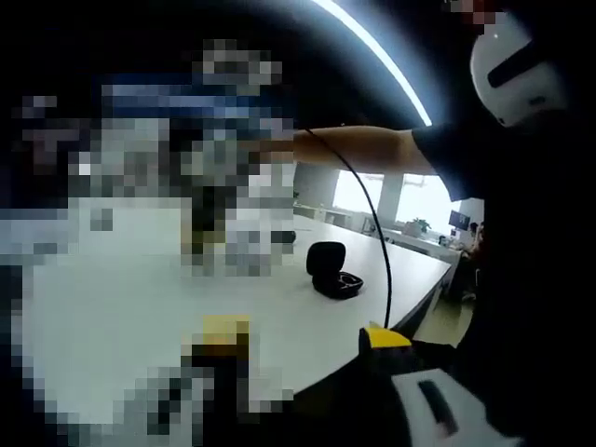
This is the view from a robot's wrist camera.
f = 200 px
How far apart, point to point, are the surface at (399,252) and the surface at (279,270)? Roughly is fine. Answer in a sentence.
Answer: distance from the surface at (399,252) to the surface at (279,270) is roughly 61 centimeters
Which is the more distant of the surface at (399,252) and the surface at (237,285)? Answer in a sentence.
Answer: For the surface at (399,252) versus the surface at (237,285), the deeper object is the surface at (399,252).
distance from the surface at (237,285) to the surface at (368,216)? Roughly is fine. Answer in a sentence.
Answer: The estimated distance from the surface at (368,216) to the surface at (237,285) is 505 centimeters.
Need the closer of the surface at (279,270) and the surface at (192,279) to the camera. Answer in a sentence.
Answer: Of the surface at (279,270) and the surface at (192,279), the lower depth value goes to the surface at (192,279).
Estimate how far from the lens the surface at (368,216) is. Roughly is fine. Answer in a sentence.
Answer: Along the camera's viewing axis, the surface at (368,216) is 494 centimeters out.
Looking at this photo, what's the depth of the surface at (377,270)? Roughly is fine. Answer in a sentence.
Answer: Along the camera's viewing axis, the surface at (377,270) is 44 centimeters out.
